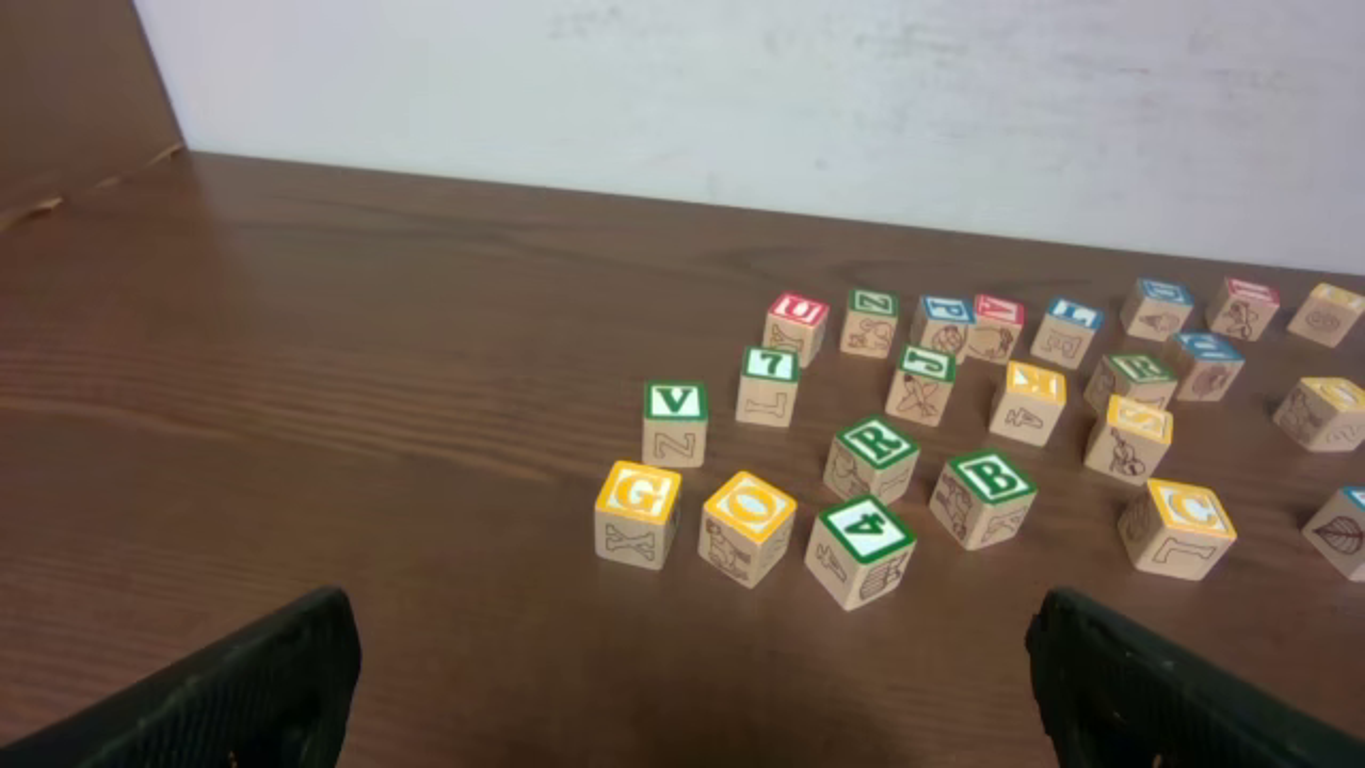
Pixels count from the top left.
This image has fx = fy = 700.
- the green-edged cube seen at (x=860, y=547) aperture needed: 0.04 m
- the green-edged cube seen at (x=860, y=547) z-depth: 0.27 m
